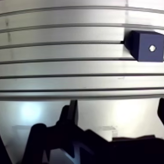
As the crow flies, the slotted table at column 58, row 65 to the point at column 134, row 50 is 22 centimeters.
In this image, the depth of the slotted table at column 58, row 65 is roughly 49 centimeters.
From the look of it, the point at column 105, row 13 is 43 centimeters from the camera.
Straight-line distance, the point at column 25, row 133 to the blue cube at column 148, row 45: 51 centimeters.
